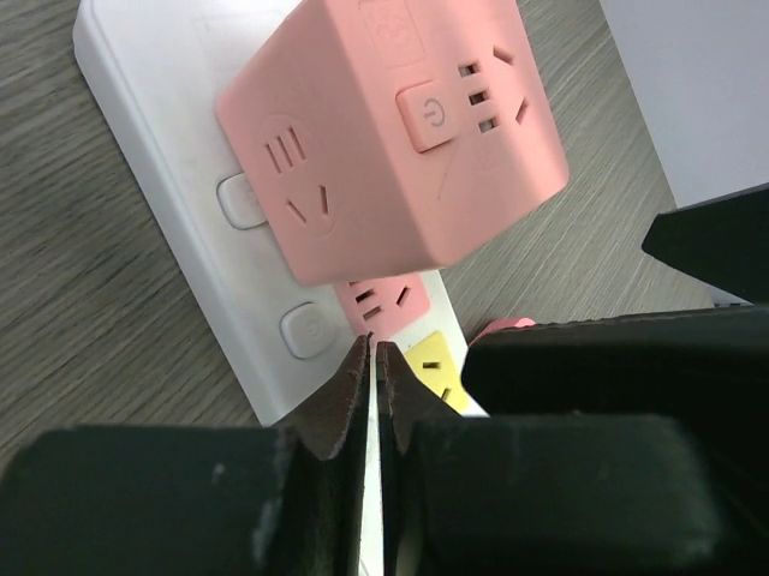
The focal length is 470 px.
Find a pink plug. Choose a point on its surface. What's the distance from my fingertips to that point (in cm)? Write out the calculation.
Where the fingertips would meet: pixel (375, 348), depth: about 14.9 cm
Pink plug: pixel (388, 125), depth: about 8.9 cm
Forward = object depth - fingertip depth = 8.9 - 14.9 = -6.0 cm
Right of the fingertips: about 0.4 cm
Down from the fingertips: about -4.9 cm
Total distance = sqrt(forward^2 + right^2 + down^2) = sqrt((-6.0)^2 + 0.4^2 + (-4.9)^2) = 7.8 cm
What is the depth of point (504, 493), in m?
0.032
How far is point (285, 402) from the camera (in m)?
0.139
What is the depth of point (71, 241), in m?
0.133
